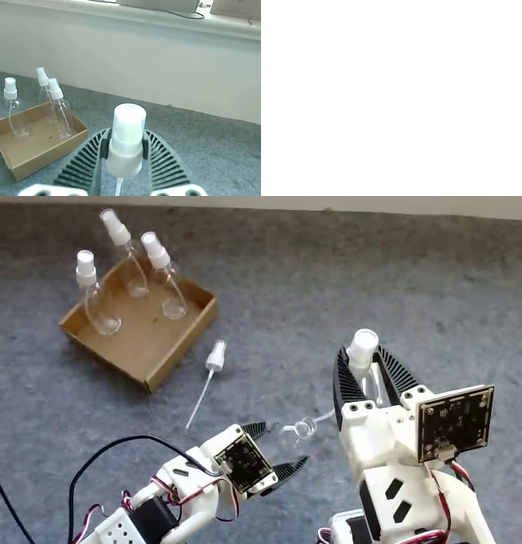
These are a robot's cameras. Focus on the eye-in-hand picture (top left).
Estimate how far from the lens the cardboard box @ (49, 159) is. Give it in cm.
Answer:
About 36.3 cm.
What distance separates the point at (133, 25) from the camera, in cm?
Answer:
About 46.0 cm.
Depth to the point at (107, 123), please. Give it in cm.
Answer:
About 48.2 cm.
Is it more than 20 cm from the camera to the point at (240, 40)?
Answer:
Yes.
